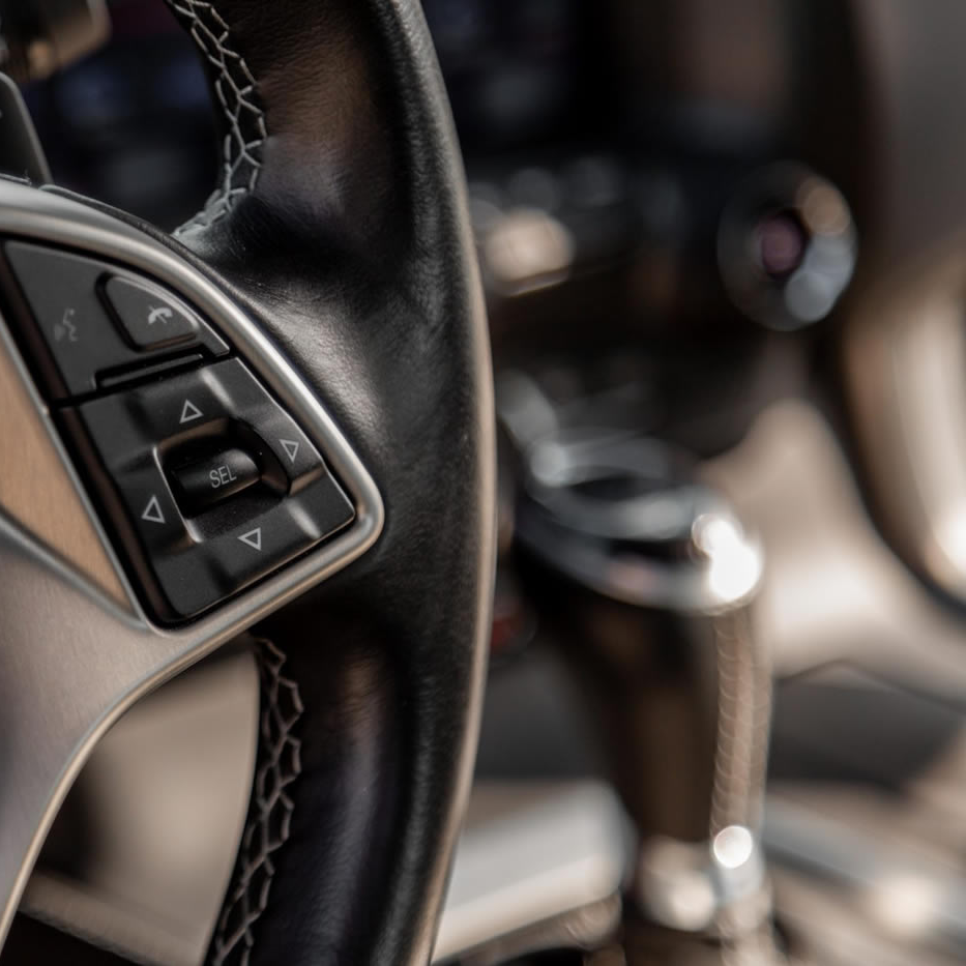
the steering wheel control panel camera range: 15 inches.
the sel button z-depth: 15 inches.
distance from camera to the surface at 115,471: 15 inches.
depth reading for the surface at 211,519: 15 inches.
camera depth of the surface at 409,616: 16 inches.
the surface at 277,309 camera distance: 16 inches.
